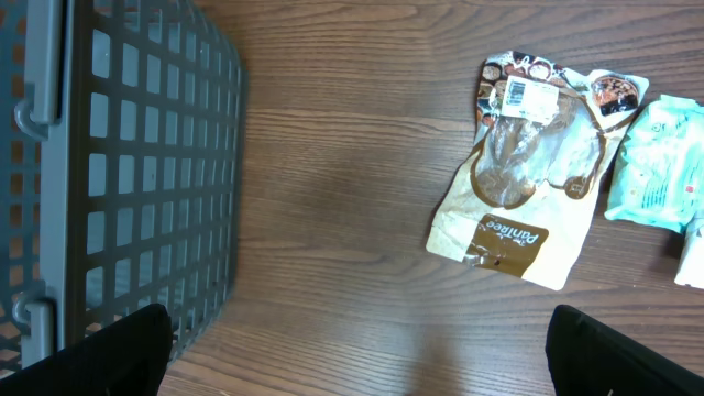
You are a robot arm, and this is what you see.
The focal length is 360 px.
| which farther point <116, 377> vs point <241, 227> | point <241, 227> |
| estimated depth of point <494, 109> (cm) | 36.7 |
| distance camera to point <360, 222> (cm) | 42.9 |
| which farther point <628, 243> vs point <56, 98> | point <628, 243> |
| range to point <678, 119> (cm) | 33.2 |
